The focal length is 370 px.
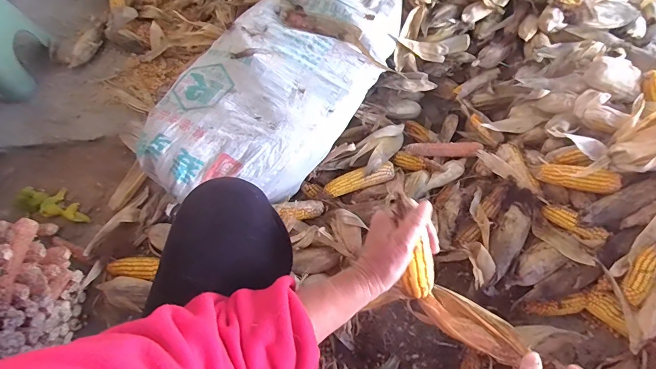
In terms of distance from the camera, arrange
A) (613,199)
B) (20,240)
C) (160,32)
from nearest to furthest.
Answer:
(20,240) < (613,199) < (160,32)

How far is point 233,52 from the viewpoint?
0.879 metres

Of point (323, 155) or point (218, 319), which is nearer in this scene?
point (218, 319)

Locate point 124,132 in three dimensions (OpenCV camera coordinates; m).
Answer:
(-0.585, -0.149, 1.075)

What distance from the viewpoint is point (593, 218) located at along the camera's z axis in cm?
73.1

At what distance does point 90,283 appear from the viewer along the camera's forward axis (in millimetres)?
835

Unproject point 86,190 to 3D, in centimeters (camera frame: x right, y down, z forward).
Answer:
(-62.9, 1.6, 97.5)

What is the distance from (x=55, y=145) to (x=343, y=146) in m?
0.833

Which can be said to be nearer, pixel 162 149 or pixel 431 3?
pixel 162 149

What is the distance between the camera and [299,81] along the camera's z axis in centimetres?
84.3

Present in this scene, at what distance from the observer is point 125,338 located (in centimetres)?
28.7

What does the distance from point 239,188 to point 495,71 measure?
2.810ft

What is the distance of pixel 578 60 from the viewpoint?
3.001ft

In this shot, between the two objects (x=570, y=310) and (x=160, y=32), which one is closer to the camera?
(x=570, y=310)

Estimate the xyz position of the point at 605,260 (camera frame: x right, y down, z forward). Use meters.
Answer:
(0.532, 0.146, 0.718)

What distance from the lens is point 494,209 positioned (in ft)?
2.646

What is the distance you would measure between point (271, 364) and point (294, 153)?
488mm

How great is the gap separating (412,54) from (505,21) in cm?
28.5

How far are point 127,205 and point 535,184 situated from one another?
3.170 ft

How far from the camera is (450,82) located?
1026mm

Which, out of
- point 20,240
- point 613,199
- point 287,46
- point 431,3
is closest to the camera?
point 20,240

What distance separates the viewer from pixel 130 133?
1065 mm

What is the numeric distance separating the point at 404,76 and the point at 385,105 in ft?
0.276
